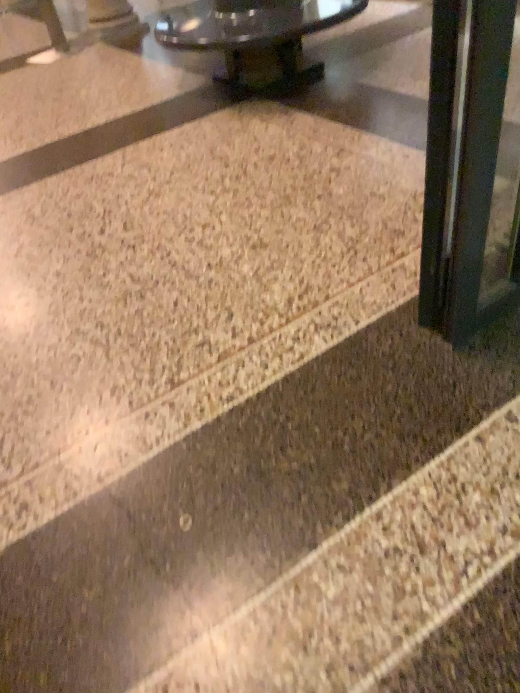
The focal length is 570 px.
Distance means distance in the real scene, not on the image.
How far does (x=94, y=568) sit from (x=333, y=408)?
753 millimetres

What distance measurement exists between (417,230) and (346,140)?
0.98 m

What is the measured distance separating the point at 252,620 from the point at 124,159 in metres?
2.74

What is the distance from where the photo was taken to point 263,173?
9.46ft

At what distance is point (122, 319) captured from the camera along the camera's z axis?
83.7 inches

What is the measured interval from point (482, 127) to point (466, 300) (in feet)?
1.66

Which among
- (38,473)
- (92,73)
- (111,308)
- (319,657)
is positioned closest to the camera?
(319,657)

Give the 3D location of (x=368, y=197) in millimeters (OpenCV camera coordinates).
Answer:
(487, -629, 2543)

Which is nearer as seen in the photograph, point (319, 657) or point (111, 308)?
point (319, 657)

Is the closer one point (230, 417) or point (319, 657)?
point (319, 657)

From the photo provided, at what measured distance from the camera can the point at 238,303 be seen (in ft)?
6.89

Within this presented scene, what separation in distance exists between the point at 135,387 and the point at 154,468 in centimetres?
35

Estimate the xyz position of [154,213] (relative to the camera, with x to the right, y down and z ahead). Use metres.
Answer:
(-0.50, -0.60, 2.72)

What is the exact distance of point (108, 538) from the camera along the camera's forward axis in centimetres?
143

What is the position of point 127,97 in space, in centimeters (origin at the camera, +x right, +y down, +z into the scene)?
(-96, -176, 417)

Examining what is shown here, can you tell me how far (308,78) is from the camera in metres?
4.01

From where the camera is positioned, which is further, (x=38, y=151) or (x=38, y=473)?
(x=38, y=151)

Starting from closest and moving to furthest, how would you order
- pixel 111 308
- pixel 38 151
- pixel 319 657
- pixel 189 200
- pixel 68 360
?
pixel 319 657
pixel 68 360
pixel 111 308
pixel 189 200
pixel 38 151

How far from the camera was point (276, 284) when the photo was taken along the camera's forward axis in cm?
215

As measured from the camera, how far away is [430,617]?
1.18 metres

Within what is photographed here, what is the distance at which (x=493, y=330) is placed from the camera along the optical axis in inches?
67.2

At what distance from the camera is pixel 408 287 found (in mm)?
2041

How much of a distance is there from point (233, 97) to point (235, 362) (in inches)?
102
